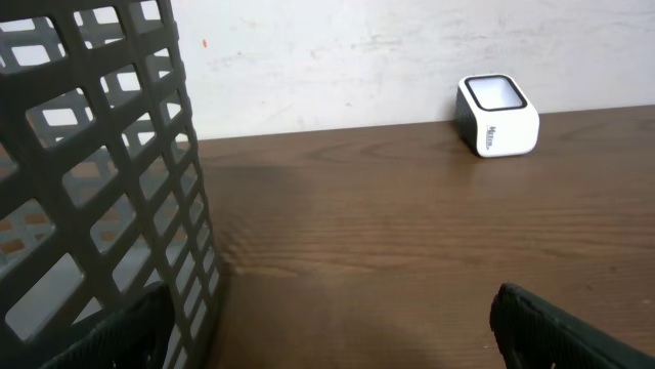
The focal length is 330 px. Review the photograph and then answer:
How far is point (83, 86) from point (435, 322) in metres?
0.272

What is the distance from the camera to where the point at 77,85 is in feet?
0.380

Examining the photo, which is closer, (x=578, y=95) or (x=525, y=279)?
(x=525, y=279)

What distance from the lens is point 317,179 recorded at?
1.517 ft

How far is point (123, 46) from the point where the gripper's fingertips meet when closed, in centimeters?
13.7

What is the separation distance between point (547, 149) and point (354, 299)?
1.272ft

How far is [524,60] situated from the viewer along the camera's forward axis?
0.546 m

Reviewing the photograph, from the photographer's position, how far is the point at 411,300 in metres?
0.287

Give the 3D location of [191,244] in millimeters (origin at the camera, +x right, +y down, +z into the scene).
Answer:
(-87, 38, 209)

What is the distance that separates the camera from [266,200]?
1.409 feet

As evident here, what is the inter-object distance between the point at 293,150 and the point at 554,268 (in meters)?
0.384

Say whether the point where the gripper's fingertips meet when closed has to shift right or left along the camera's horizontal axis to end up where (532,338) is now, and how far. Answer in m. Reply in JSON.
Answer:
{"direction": "right", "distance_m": 0.046}

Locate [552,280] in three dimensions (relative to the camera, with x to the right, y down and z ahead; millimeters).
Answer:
(198, 85, 293)

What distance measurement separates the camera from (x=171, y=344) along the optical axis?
0.615 feet

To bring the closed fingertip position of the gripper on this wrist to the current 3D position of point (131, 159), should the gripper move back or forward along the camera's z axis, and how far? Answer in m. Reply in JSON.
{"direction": "forward", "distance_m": 0.050}

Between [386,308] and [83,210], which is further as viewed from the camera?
[386,308]

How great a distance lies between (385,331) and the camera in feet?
0.868

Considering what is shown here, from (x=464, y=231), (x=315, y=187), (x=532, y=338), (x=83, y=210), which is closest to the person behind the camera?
(x=532, y=338)

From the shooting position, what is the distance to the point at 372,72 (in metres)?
0.554

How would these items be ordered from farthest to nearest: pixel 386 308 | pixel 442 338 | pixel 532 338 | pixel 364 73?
pixel 364 73 → pixel 386 308 → pixel 442 338 → pixel 532 338

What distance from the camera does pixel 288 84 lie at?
56.5 cm

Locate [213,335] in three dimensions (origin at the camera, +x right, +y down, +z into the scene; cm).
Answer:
(-9.5, 12.4, 27.1)

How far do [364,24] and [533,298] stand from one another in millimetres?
519

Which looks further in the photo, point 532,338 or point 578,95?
point 578,95

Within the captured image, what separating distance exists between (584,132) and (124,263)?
631 mm

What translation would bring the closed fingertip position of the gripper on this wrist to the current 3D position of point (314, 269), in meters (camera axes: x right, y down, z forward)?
(-0.013, 0.048, 0.230)

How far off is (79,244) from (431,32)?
545 mm
